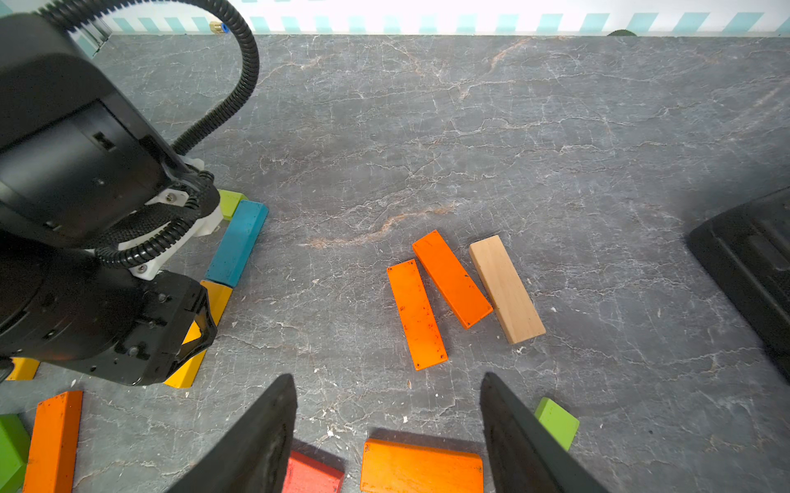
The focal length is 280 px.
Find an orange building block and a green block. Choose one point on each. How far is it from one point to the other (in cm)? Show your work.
Orange building block: at (424, 337), depth ≈ 24.4 cm
Green block: at (555, 418), depth ≈ 21.1 cm
Gap in the image plane ≈ 10.8 cm
Depth gap = 24.4 - 21.1 = 3.3 cm
Total distance = √(gap in the image plane² + depth gap²) = √(10.8² + 3.3²) = 11.3 cm
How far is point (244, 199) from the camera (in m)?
0.334
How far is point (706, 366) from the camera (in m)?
0.224
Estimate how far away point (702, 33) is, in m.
0.412
